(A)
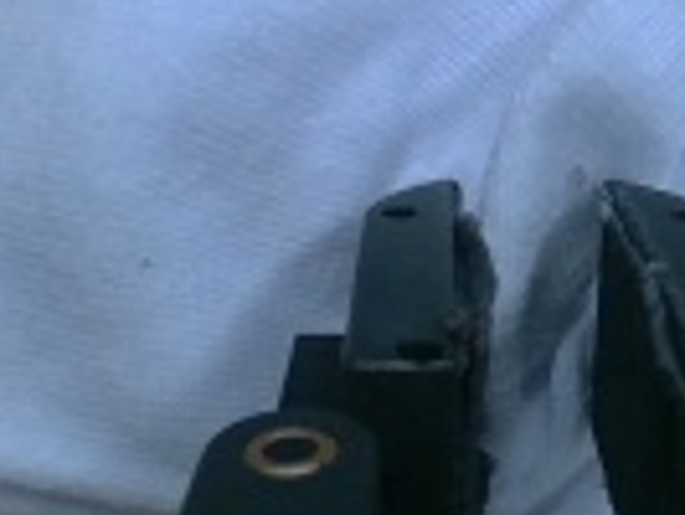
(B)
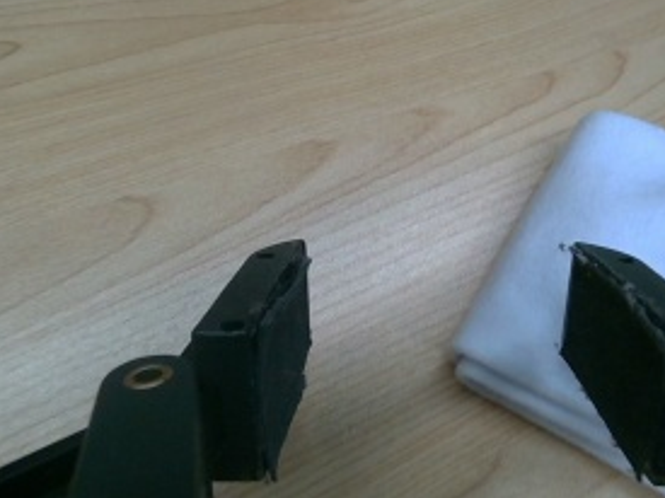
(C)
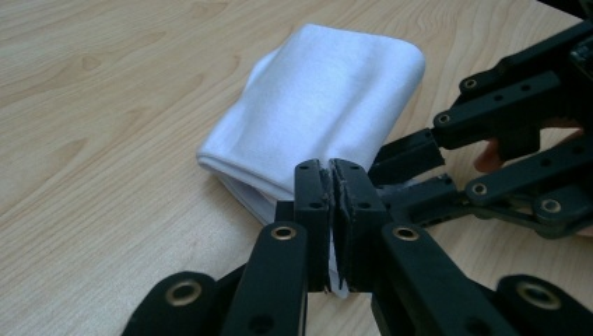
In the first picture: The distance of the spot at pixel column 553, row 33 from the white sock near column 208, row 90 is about 1.2 in.
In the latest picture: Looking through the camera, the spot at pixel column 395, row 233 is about 2.7 in away.
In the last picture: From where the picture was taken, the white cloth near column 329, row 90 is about 5.1 in away.
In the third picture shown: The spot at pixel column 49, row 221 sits 5.5 in from the camera.
